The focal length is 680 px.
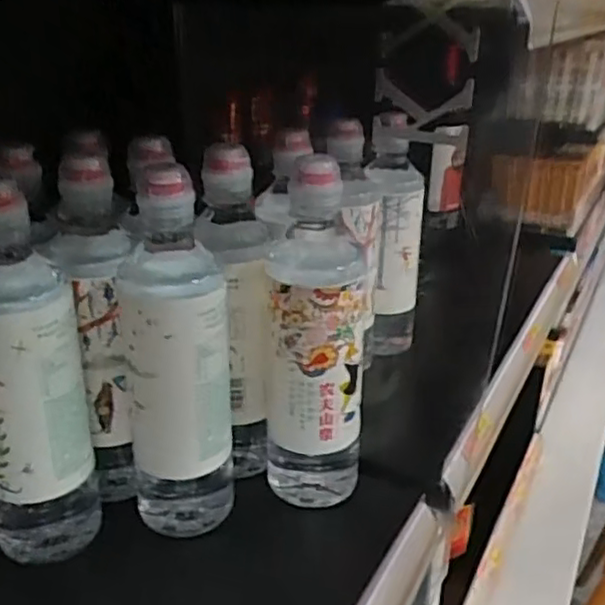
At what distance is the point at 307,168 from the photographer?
1.259ft

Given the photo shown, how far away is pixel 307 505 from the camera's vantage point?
1.509 feet

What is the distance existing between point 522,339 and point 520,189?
31.5cm

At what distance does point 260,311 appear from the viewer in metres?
0.43

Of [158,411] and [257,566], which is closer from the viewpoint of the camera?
[158,411]

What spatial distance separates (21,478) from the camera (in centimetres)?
38.3

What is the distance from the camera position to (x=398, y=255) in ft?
2.04

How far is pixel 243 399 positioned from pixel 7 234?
18.6cm

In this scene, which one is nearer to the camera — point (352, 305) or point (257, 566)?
point (352, 305)

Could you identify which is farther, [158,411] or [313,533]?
[313,533]

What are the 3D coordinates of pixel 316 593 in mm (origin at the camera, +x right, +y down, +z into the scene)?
(9, 192, 454)

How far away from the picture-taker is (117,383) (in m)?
0.43

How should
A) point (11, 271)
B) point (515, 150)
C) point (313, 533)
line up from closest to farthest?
point (11, 271) → point (313, 533) → point (515, 150)

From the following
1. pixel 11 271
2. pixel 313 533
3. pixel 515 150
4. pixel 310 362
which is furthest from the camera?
pixel 515 150

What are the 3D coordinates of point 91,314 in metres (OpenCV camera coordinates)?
(-0.126, 0.007, 0.403)

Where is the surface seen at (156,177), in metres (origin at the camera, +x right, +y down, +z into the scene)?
(-0.079, -0.067, 0.362)

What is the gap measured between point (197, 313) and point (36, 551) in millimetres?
184

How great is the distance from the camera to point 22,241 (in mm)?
357

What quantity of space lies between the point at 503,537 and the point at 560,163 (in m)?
0.48

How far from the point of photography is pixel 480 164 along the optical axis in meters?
0.89

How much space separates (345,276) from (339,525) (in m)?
0.17

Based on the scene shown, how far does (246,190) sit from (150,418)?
0.493ft

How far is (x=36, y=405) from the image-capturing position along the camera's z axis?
14.57 inches
